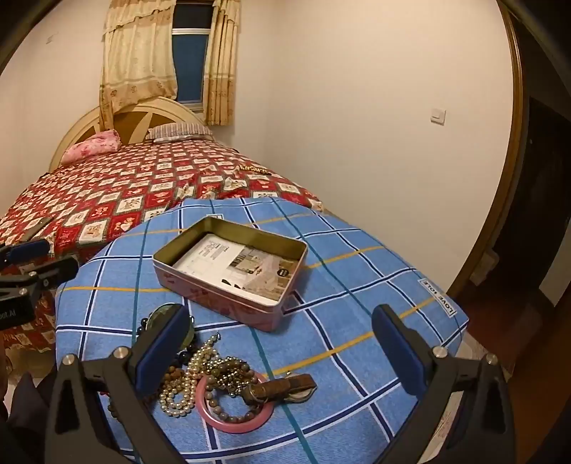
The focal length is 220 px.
which is nearer, the spot at pixel x=372, y=296 or the spot at pixel x=421, y=267
the spot at pixel x=372, y=296
Identify whichever of the spot at pixel x=223, y=172 and the spot at pixel x=301, y=117 lies farther from the camera.
the spot at pixel x=301, y=117
Pick the nearer of the spot at pixel x=163, y=157 and the spot at pixel x=176, y=80.
the spot at pixel x=163, y=157
What distance is there between the spot at pixel x=421, y=267 and the spot at pixel x=301, y=117?
162.1 cm
Is the separation between the spot at pixel x=417, y=157 and the camera under 50 cm? True or false?
false
